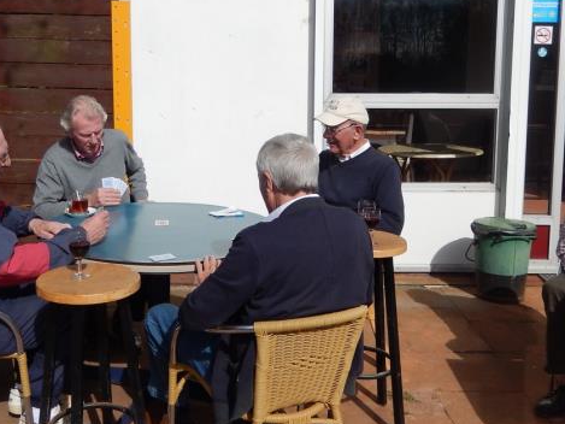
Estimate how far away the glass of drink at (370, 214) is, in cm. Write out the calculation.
Opposite edges: (360, 201), (378, 227)
Real size ≈ 13.2 cm
Size in pixels = √((378 − 360)² + (227 − 201)²) = 32 px
Focal length ≈ 690 px
Distance = focal length × real size ÷ size in pixels = 690 × 13.2 ÷ 32 = 284.6 cm
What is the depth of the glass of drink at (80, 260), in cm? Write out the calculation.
Opposite edges: (79, 241), (79, 279)
Real size ≈ 13.1 cm
Size in pixels = 279 − 241 = 38 px
Distance = focal length × real size ÷ size in pixels = 690 × 13.1 ÷ 38 = 237.9 cm
